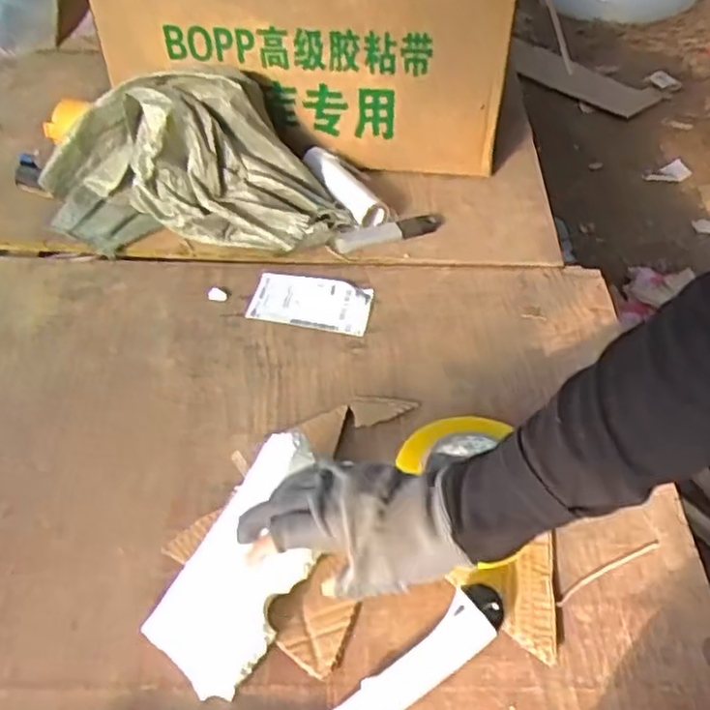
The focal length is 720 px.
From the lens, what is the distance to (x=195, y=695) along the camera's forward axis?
51.7 centimetres

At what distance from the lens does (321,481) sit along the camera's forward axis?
47.6cm

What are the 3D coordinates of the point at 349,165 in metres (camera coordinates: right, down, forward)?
(-0.007, -0.257, 0.983)

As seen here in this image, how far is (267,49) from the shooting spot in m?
0.914

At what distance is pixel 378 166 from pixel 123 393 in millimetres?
479

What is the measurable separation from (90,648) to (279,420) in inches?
9.74

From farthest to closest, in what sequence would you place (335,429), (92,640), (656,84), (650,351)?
1. (656,84)
2. (335,429)
3. (92,640)
4. (650,351)

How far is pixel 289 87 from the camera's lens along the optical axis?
0.938 meters

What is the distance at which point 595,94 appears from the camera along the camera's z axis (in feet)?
8.306

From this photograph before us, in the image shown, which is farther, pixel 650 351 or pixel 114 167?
pixel 114 167

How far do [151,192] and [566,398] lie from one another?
2.115 feet

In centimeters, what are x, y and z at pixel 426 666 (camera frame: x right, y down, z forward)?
(5.0, 22.1, 51.4)

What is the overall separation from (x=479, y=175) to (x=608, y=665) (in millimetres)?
649

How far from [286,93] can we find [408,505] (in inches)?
26.57

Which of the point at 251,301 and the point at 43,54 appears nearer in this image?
the point at 251,301

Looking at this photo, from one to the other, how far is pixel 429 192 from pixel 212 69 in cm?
31.9

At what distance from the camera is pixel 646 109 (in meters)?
2.463

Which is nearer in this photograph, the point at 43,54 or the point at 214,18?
the point at 214,18

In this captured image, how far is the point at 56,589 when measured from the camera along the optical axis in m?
0.583

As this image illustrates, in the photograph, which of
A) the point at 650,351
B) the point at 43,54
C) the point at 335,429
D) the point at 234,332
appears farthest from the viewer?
the point at 43,54

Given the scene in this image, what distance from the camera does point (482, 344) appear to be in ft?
2.506

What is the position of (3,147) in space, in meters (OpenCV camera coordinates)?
(-0.508, -0.300, 1.045)

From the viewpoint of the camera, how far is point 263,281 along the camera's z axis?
0.825 meters
